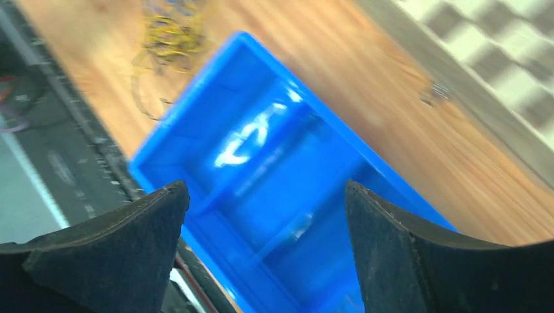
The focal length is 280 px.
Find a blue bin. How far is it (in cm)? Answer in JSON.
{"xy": [264, 153], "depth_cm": 35.3}
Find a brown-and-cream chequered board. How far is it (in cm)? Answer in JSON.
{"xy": [493, 32], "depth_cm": 26.7}
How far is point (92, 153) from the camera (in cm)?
43.5
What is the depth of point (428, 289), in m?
0.065
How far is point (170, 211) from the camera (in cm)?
12.7
